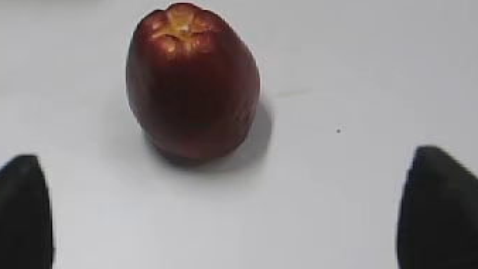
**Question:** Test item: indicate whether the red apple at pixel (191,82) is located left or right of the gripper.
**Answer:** left

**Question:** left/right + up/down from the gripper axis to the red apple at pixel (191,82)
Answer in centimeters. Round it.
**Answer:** left: 2 / down: 8

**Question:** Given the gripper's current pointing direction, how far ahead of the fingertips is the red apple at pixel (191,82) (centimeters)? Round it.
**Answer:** 21

